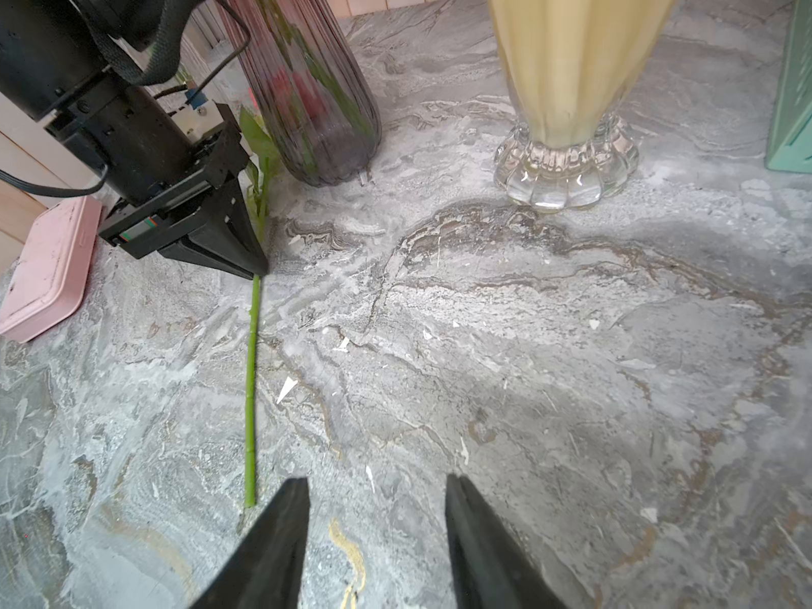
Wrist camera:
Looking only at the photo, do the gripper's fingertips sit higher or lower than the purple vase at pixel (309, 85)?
lower
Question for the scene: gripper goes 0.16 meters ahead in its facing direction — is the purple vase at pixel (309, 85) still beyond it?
yes
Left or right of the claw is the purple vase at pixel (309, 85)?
left
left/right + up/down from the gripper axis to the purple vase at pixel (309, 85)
left 0.058 meters and up 0.109 meters
